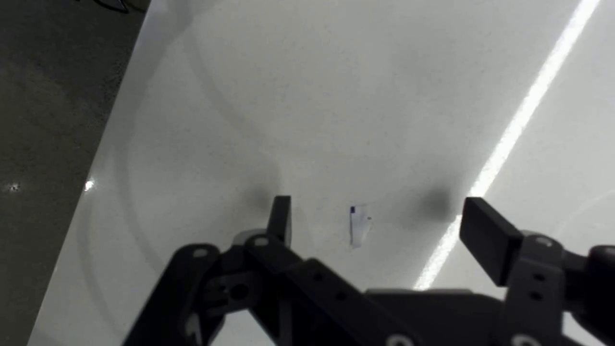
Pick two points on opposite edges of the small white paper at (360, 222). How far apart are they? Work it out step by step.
Actual size ≈ 2.2 cm
Endpoints: (360, 204), (360, 246)
Apparent size = 246 - 204 = 42 px
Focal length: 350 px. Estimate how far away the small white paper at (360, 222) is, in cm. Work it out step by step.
Distance from the camera = focal length · actual size / apparent size = 350 · 2.2 / 42 = 18.3 cm
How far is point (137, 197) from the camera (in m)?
0.172
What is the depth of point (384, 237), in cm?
17.6
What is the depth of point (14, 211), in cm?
111.3
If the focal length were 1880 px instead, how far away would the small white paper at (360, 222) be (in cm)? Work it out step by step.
Distance from the camera = focal length · actual size / apparent size = 1880 · 2.2 / 42 = 98.5 cm
